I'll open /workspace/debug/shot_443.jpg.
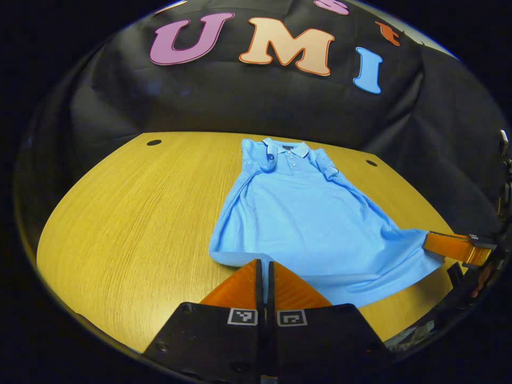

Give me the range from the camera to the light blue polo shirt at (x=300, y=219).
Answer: I'd say 273 mm.
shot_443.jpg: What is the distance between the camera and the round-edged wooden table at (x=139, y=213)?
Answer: 240 mm.
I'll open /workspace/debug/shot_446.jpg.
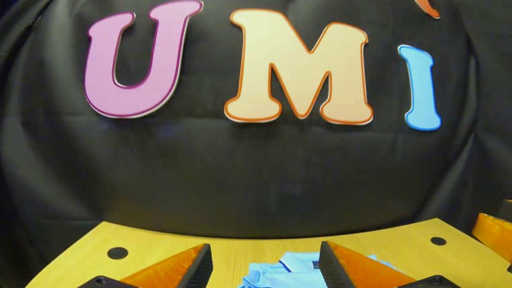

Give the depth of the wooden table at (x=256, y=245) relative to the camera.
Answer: 433 mm or so.
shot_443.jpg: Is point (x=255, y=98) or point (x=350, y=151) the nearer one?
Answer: Point (x=255, y=98) is nearer.
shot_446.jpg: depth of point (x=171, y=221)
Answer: Looks like 443 mm.
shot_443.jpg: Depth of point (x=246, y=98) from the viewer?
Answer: It's roughly 512 mm from the lens.
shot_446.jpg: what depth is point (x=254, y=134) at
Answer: It's about 414 mm away.
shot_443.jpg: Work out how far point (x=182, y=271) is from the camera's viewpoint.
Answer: Its depth is about 178 mm.
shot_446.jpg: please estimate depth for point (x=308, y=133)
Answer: It's 423 mm away.
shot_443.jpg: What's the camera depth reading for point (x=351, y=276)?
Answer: Its depth is about 166 mm.
